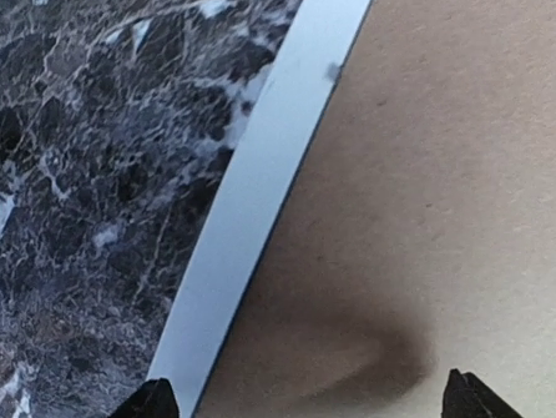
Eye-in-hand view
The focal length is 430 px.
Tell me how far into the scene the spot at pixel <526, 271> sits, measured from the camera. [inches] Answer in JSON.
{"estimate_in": 4.4}
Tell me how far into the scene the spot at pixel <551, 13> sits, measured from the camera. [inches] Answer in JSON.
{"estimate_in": 4.1}
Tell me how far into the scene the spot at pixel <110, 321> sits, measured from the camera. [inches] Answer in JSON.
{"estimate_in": 4.8}
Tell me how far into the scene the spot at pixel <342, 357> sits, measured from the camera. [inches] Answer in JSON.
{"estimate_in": 4.7}
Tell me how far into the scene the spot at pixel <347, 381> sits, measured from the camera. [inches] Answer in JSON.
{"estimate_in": 4.7}
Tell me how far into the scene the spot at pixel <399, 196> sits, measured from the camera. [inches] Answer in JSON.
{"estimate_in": 4.5}
